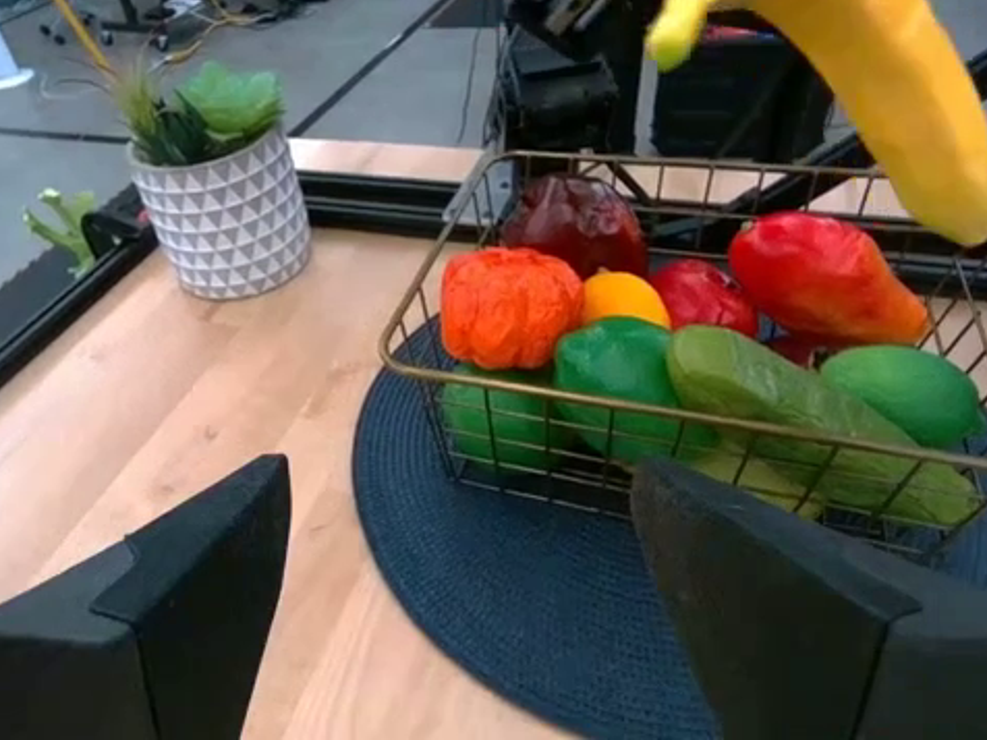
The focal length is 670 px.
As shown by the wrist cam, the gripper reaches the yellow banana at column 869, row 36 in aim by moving up.
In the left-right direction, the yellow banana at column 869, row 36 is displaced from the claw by 6.3 inches right.
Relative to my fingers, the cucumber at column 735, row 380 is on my right.
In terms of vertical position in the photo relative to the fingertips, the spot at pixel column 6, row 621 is further down.
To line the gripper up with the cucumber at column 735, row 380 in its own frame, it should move 4.9 inches right and 1.5 inches down.
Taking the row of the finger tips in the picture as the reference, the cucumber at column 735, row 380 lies above it.
